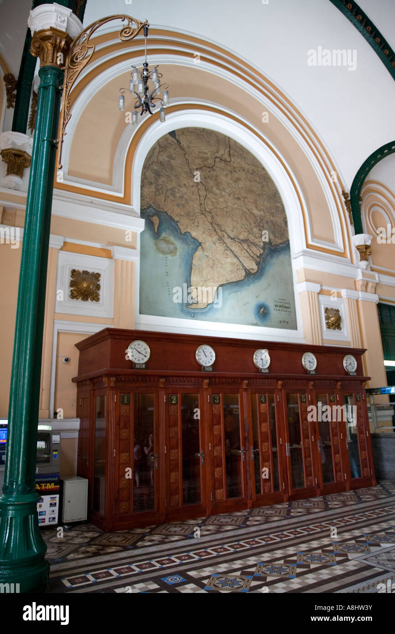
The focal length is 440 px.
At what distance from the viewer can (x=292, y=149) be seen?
1181cm

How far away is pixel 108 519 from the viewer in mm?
6000

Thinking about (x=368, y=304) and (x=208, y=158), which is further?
(x=368, y=304)

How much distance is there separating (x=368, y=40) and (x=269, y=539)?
33.7 feet

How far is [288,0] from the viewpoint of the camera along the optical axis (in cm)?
920

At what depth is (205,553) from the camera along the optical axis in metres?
4.95

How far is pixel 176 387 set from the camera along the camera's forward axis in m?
7.08

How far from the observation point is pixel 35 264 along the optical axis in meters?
3.93

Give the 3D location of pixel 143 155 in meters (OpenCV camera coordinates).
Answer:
(-1.14, -3.40, 9.29)

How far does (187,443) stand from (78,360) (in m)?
2.36

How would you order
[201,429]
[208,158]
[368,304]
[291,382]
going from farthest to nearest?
[368,304] → [208,158] → [291,382] → [201,429]

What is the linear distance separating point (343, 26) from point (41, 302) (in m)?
9.60

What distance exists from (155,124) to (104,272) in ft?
11.9

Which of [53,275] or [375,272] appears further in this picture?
[375,272]

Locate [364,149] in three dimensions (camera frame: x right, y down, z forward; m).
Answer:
(4.63, -4.65, 12.25)

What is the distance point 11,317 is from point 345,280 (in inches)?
341

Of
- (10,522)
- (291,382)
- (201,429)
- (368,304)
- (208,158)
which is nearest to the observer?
(10,522)

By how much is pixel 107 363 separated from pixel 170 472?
6.29 ft

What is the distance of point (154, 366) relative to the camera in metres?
6.98

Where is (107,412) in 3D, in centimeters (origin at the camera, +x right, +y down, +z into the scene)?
(-130, 138, 641)

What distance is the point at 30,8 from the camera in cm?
720

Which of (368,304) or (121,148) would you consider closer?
(121,148)

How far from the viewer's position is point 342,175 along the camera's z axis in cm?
1263
